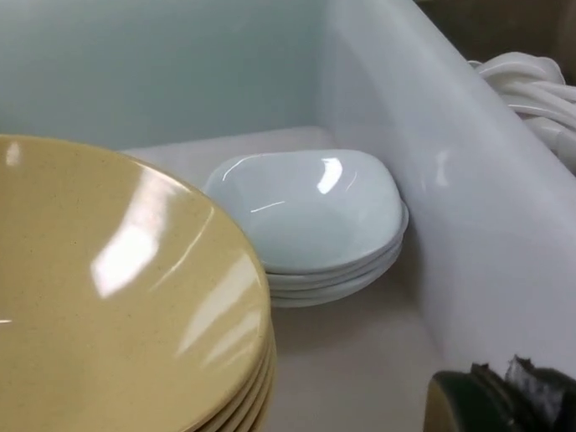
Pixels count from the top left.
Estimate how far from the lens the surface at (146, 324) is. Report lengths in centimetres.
It's roughly 36.0 centimetres from the lens.

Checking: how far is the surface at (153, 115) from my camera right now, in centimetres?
I'd say 63.7 centimetres.

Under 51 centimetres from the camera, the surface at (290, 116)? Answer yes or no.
No.

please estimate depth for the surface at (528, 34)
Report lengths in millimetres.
It's 694 millimetres away.

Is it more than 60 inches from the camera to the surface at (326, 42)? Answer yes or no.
No.

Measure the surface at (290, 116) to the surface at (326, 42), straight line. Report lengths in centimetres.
The distance is about 7.3 centimetres.

